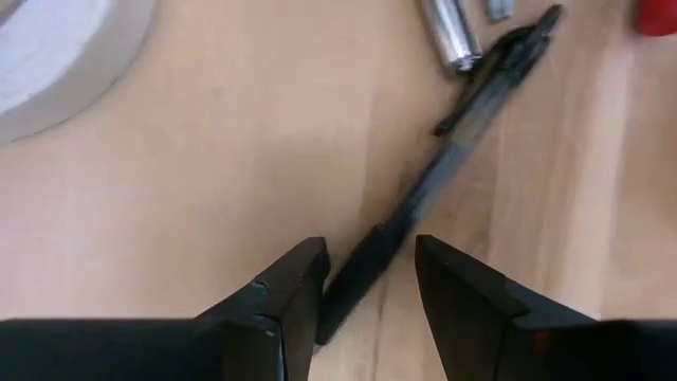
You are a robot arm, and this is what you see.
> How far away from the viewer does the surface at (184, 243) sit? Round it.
about 11 centimeters
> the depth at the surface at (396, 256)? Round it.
about 11 centimeters
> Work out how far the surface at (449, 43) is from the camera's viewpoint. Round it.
about 11 centimeters
